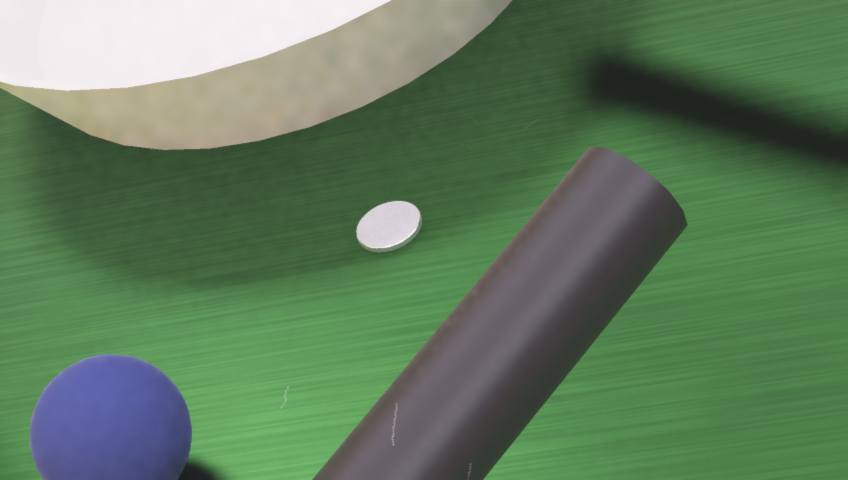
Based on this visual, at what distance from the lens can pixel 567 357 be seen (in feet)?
0.967

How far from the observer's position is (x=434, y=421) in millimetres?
286

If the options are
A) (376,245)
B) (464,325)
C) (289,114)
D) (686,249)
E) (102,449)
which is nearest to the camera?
(464,325)

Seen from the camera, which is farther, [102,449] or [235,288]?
[235,288]

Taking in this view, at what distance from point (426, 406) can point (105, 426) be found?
0.530ft

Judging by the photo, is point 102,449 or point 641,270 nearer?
point 641,270

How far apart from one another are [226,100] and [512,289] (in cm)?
24.8

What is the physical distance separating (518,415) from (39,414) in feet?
0.599

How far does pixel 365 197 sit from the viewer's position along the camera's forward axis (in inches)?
20.39

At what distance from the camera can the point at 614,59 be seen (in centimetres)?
53.0

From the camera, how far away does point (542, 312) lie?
11.48 inches

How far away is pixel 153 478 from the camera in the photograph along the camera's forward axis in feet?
1.427

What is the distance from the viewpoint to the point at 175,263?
52.2 cm

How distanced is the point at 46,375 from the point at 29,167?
0.335ft

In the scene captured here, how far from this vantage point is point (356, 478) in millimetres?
283

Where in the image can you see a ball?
(111, 423)

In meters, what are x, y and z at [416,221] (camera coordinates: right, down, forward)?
(-0.002, -0.005, 0.500)

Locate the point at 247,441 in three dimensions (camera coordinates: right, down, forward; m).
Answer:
(-0.045, 0.052, 0.460)
